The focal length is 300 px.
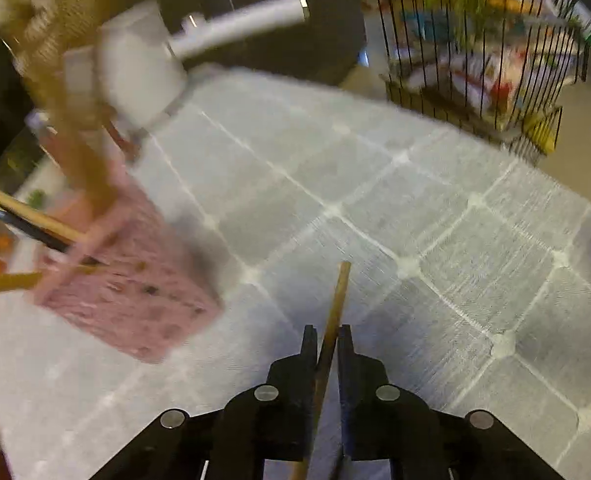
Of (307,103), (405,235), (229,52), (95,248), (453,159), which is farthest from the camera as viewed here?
(229,52)

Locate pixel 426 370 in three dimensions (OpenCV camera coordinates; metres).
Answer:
(0.066, 0.067, 0.134)

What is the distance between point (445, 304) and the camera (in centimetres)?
15.1

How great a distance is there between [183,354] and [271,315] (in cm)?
6.6

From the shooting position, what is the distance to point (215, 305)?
170 millimetres

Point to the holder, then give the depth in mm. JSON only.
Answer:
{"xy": [133, 283], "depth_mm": 125}

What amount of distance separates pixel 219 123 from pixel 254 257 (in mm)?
211

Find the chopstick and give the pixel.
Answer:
(335, 306)

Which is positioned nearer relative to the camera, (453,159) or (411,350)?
(411,350)

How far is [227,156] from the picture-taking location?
0.293 metres

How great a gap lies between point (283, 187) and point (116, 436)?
232mm

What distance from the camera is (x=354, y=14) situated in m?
0.893

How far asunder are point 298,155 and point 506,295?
0.201 metres

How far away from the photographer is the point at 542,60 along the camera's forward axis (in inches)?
10.89

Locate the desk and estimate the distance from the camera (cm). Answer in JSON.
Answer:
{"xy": [427, 214], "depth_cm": 19.0}

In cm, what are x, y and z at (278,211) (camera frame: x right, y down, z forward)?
(-1.3, -2.1, 22.8)

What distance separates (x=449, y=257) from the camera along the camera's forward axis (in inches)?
6.58

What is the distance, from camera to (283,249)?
20.6 cm

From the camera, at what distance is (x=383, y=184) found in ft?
0.711

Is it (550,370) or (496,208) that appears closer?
(550,370)
